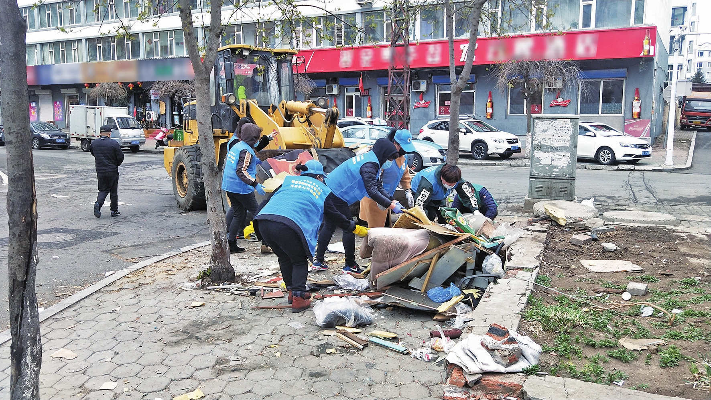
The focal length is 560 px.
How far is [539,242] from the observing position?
6.92 m

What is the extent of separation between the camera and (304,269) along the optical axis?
5438mm

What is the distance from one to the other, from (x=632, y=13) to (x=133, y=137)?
23208mm

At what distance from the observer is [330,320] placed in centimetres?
500

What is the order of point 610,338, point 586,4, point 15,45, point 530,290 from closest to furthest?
point 15,45, point 610,338, point 530,290, point 586,4

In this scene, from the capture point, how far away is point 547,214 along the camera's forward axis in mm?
8414

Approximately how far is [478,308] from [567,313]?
0.72 meters

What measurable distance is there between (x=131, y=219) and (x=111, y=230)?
1008 mm

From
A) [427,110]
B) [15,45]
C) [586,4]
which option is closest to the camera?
[15,45]

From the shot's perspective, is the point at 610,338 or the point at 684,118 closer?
the point at 610,338

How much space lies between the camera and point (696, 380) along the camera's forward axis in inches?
137

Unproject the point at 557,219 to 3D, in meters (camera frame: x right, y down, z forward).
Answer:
(2.90, 0.28, 8.12)

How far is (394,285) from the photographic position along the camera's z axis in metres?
5.68

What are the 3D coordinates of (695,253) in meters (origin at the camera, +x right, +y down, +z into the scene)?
(3.94, 0.62, 6.54)

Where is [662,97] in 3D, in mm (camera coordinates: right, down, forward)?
(17716, -5932, 32562)

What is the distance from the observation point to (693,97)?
3731 cm

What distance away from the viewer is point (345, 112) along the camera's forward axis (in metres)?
31.9

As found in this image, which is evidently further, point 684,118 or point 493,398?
point 684,118

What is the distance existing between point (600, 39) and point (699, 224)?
55.9 feet

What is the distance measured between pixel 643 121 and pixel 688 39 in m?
3.73

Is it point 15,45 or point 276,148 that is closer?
point 15,45

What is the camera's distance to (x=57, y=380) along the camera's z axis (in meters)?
4.12

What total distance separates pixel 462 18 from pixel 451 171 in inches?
234
